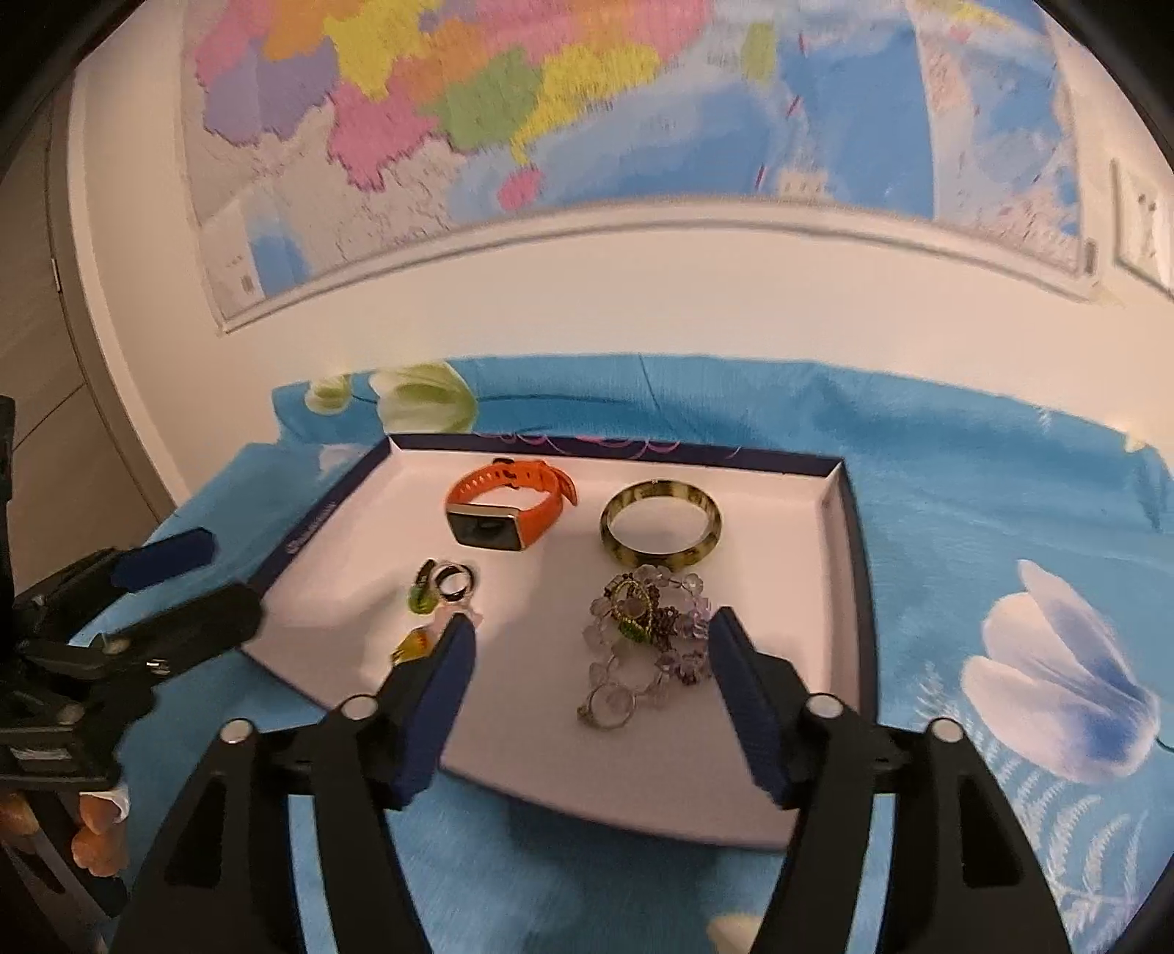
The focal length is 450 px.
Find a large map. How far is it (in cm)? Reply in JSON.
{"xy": [438, 140], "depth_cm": 23.6}
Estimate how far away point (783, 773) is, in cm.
6.2
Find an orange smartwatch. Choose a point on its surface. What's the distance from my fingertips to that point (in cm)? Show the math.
Where the fingertips would meet: pixel (593, 631), depth ~ 12.9 cm
Orange smartwatch: pixel (478, 525), depth ~ 22.7 cm
Ahead = object depth - fingertip depth = 22.7 - 12.9 = 9.8 cm
Right of the fingertips ~ -5.8 cm
Down from the fingertips ~ -2.8 cm
Total distance = sqrt(ahead**2 + right**2 + down**2) = sqrt(9.8**2 + (-5.8)**2 + (-2.8)**2) = 11.7 cm
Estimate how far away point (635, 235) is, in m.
0.255
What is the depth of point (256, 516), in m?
0.303
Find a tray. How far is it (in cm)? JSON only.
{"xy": [789, 558], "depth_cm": 20.1}
